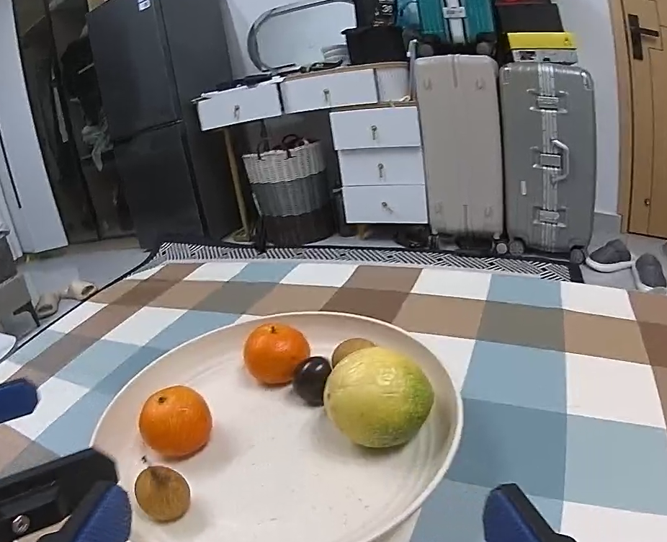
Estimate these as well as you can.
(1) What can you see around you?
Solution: I can see a plate of fruit on a checked tablecloth, with suitcases, a white-drawered dressing table, a woven basket, a dark fridge, shoes and a wooden door behind it.
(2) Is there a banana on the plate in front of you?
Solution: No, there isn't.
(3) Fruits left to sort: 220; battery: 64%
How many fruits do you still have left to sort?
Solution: I still have 220 fruits left to sort.
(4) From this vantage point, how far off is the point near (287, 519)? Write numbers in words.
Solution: nineteen centimetres
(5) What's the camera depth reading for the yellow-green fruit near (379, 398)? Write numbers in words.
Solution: twenty-one centimetres
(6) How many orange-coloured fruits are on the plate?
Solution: There are two orange-coloured fruits on the plate.
